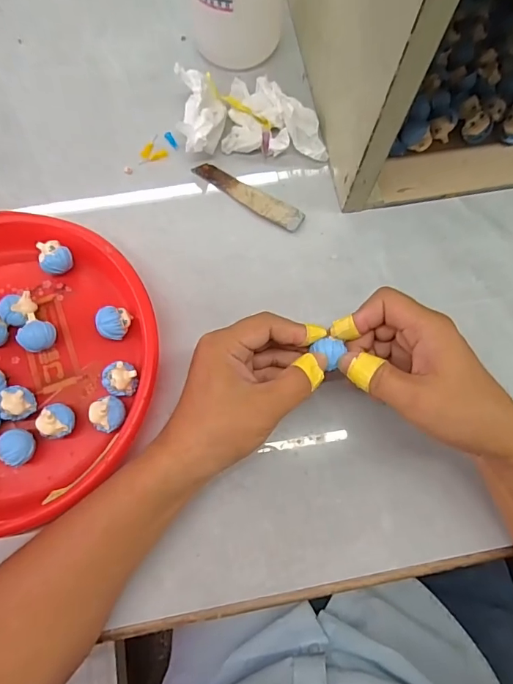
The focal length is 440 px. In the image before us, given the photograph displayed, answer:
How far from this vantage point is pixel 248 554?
0.345 m

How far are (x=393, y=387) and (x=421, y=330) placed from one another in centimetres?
4.2

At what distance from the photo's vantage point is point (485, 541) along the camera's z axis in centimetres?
34.9

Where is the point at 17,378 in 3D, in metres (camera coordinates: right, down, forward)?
(-0.201, 0.031, 0.374)

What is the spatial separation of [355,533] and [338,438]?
0.245ft

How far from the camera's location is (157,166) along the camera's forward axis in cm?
43.8

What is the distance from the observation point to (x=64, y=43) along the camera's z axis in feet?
1.546

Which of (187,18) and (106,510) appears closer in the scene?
(106,510)

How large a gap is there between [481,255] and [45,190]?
0.416 metres

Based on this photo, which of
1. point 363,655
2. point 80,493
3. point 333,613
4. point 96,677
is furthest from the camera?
point 96,677

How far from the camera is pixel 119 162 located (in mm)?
439

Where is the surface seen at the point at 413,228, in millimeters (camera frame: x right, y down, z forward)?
(149, -108, 420)

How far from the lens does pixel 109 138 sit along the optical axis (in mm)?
445

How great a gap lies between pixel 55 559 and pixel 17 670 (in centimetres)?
5.8

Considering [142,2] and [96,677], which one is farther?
[96,677]

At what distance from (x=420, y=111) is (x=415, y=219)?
0.345 feet

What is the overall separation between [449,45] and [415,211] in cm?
18.2

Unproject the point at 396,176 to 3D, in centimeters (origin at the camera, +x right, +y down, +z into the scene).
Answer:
(13.3, -15.7, 42.1)

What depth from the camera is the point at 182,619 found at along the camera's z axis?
0.338m

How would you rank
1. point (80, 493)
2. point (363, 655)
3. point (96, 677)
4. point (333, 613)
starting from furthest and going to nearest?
point (96, 677)
point (333, 613)
point (363, 655)
point (80, 493)

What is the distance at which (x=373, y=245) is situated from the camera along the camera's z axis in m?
0.418

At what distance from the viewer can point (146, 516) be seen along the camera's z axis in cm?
28.4

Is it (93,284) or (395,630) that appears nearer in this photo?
(93,284)
